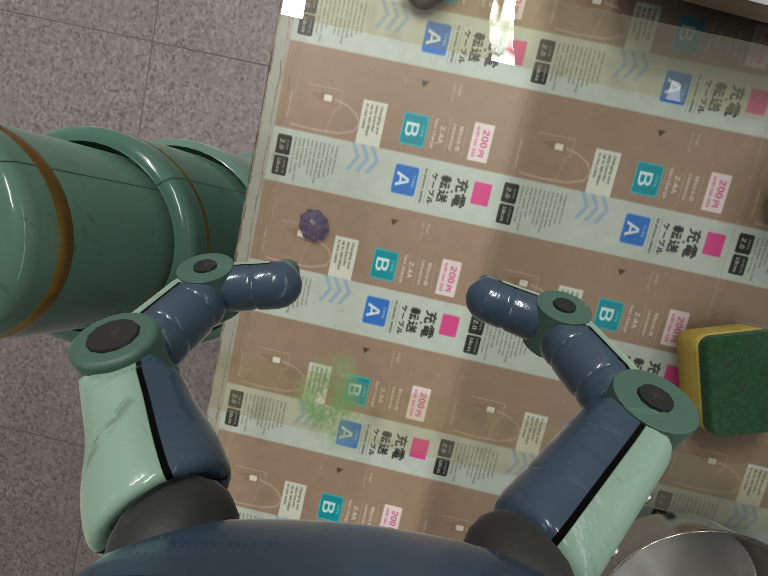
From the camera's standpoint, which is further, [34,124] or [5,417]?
[5,417]

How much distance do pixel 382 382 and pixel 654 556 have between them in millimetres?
242

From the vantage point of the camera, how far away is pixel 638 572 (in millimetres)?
265

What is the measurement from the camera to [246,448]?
11.18 inches

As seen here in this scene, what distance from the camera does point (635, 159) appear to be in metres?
0.251

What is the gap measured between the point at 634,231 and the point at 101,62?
4.388 feet

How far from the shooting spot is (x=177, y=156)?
1.311 feet

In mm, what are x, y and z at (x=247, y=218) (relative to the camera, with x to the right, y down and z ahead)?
(-104, -53, 268)

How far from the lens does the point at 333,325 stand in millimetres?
272

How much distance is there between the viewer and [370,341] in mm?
272

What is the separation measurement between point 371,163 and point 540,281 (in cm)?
15.4

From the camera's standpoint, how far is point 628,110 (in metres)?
0.249

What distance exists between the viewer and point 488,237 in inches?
10.27

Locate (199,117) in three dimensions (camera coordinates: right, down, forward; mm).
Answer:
(-512, -473, 973)

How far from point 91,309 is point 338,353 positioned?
8.84 inches

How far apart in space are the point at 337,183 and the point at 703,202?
26.5cm

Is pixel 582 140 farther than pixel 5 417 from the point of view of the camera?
No

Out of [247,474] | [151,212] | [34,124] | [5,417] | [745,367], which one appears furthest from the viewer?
[5,417]

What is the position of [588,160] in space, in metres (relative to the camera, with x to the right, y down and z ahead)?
(0.148, -0.092, 0.253)

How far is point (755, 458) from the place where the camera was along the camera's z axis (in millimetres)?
266

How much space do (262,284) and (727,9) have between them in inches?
13.88

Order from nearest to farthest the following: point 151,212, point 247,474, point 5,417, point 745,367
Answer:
point 745,367 → point 247,474 → point 151,212 → point 5,417
